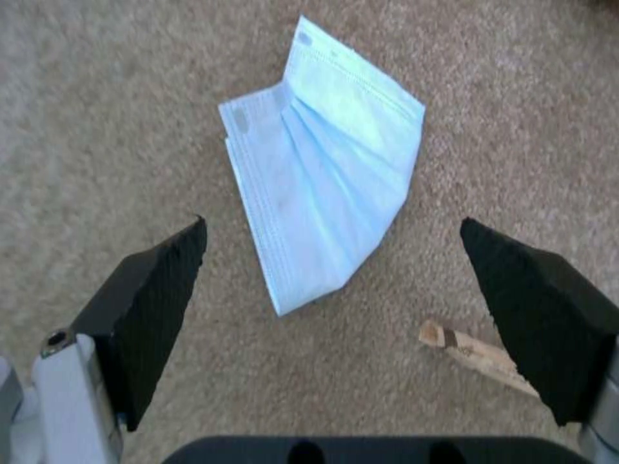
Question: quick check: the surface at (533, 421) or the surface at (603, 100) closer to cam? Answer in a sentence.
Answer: Between the surface at (533, 421) and the surface at (603, 100), the one more in the foreground is the surface at (533, 421).

